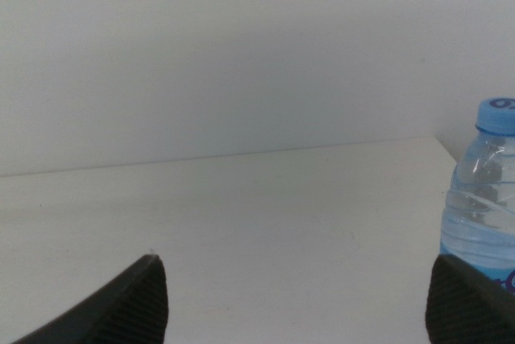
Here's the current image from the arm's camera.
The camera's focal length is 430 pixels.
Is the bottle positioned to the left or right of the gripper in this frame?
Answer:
right
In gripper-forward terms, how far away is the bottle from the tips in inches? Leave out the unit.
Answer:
5.6
